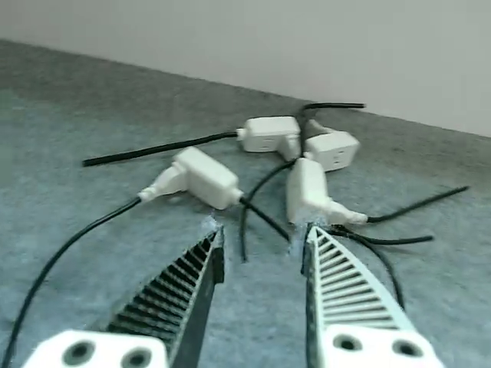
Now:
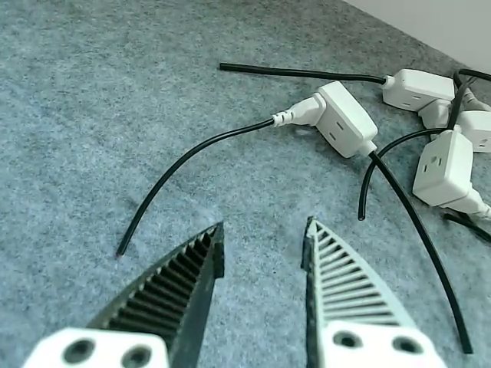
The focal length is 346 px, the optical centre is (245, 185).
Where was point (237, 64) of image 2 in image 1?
[100, 157]
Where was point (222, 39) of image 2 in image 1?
[82, 139]
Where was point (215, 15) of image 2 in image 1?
[70, 120]
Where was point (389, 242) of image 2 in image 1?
[280, 273]
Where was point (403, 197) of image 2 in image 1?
[279, 228]
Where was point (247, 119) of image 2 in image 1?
[119, 203]
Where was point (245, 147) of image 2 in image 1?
[122, 230]
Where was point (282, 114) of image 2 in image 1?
[148, 190]
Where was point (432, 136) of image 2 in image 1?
[292, 166]
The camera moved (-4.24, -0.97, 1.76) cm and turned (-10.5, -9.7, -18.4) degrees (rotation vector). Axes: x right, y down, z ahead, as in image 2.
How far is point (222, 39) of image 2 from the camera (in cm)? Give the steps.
Same point in image 1: (82, 139)
Lens distortion: small
Corrected for the turn = (82, 139) rotated by (10.5, 9.7, 18.4) degrees = (174, 37)
Disparity in x = 174 - 222 = -48 px
Pixels from centre = 174 - 245 = -71 px
Depth = (focal length * move right - pixels from centre * move ahead) / disparity = (346 * (-4.24) - (-71) * 1.76) / (-48) = (-1467.04 - (-124.96)) / (-48) = -1342.08 / (-48) = 28.0 cm
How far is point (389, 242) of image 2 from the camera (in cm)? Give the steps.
Same point in image 1: (280, 273)
Lens distortion: small
Corrected for the turn = (280, 273) rotated by (10.5, 9.7, 18.4) degrees = (318, 226)
Disparity in x = 318 - 389 = -71 px
Pixels from centre = 318 - 245 = 73 px
Depth = (focal length * move right - pixels from centre * move ahead) / disparity = (346 * (-4.24) - 73 * 1.76) / (-71) = (-1467.04 - 128.48) / (-71) = -1595.52 / (-71) = 22.5 cm
